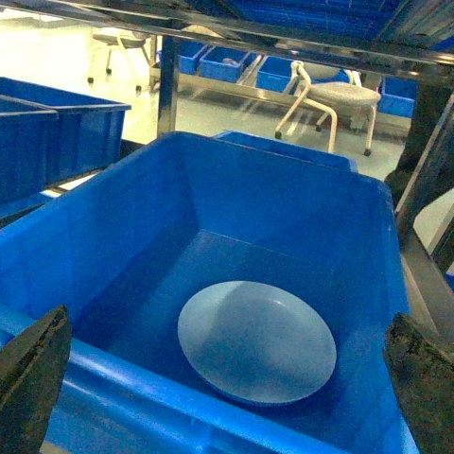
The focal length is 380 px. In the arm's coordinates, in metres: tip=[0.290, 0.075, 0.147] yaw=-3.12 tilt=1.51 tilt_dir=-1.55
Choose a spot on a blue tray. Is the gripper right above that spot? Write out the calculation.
Blue tray: pixel (131, 326)
Spot straight below the gripper: below the image
Offset right in the image ≈ -0.063 m
Offset up in the image ≈ 0.250 m
Image right, in the arm's axes = (cos(yaw), sin(yaw)) = (cos(-3.12), sin(-3.12)) = (-1.000, -0.022)
Image up, in the arm's axes = (-sin(yaw), cos(yaw)) = (0.022, -1.000)
Move = offset right × image right + offset up × image up = -0.063 × (-1.000, -0.022) + 0.250 × (0.022, -1.000) = (0.069, -0.249) m
Goal = tip + move = (0.290, 0.075) + (0.069, -0.249) = (0.359, -0.174) m
Length of the move = √(0.069² + (-0.249)²) = 0.258 m
Lined up (within 0.02 m)? 0.258 ≥ 0.02, so no
